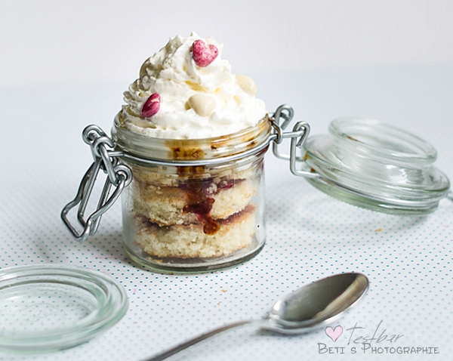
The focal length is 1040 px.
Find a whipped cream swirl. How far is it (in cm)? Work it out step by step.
Pixel: (183, 87)
Edges: (126, 91), (263, 103)
Apparent size = sqrt((263 - 126)^2 + (103 - 91)^2) = 138 px
Real size ≈ 6.0 cm
Distance = focal length * real size / apparent size = 1040 * 6.0 / 138 = 45.2 cm
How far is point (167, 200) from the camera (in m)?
0.44
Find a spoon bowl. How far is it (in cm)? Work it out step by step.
Pixel: (316, 303)
Edges: (263, 328), (368, 280)
Apparent size = sqrt((368 - 263)^2 + (328 - 280)^2) = 115 px
Real size ≈ 4.8 cm
Distance = focal length * real size / apparent size = 1040 * 4.8 / 115 = 43.4 cm
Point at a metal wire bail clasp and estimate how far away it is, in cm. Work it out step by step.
Pixel: (90, 179)
Edges: (82, 241), (108, 137)
Apparent size = sqrt((108 - 82)^2 + (241 - 137)^2) = 107 px
Real size ≈ 4.6 cm
Distance = focal length * real size / apparent size = 1040 * 4.6 / 107 = 44.7 cm
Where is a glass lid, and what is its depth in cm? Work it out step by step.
Pixel: (375, 168)
Edges: (303, 145), (448, 190)
Apparent size = sqrt((448 - 303)^2 + (190 - 145)^2) = 152 px
Real size ≈ 7.5 cm
Distance = focal length * real size / apparent size = 1040 * 7.5 / 152 = 51.3 cm
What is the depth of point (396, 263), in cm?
47.3
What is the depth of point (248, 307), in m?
0.44
